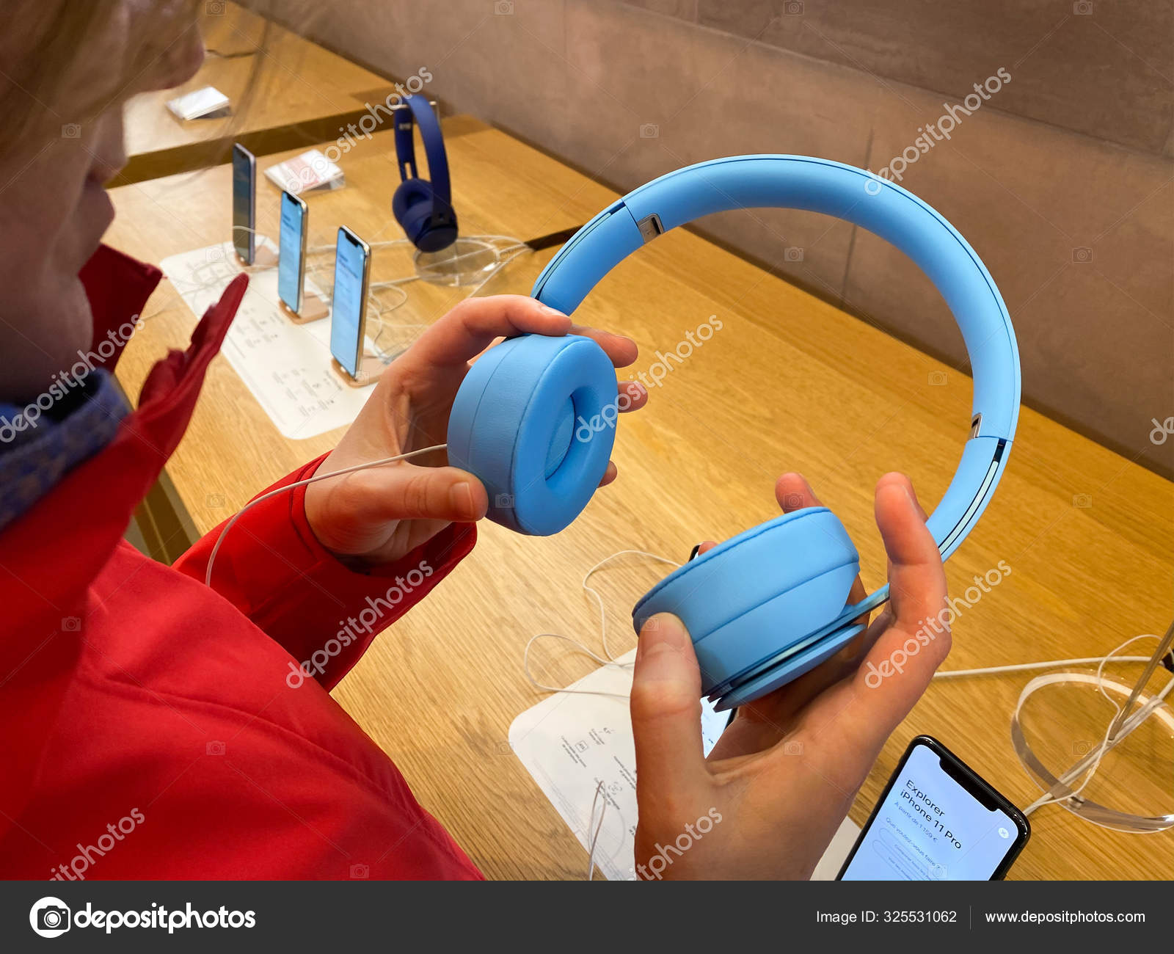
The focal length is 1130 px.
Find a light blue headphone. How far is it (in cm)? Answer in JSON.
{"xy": [773, 559], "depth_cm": 33.3}
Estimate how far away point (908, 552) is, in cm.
32.3
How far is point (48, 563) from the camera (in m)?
0.253
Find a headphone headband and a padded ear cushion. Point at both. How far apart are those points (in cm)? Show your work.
Headphone headband: at (869, 215), depth ~ 36.1 cm
Padded ear cushion: at (759, 591), depth ~ 33.0 cm
Gap across the image ~ 12.4 cm
Depth gap = 36.1 - 33.0 = 3.1 cm
Distance = sqrt(gap across the image**2 + depth gap**2) = sqrt(12.4**2 + 3.1**2) = 12.8 cm
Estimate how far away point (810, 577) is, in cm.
33.3
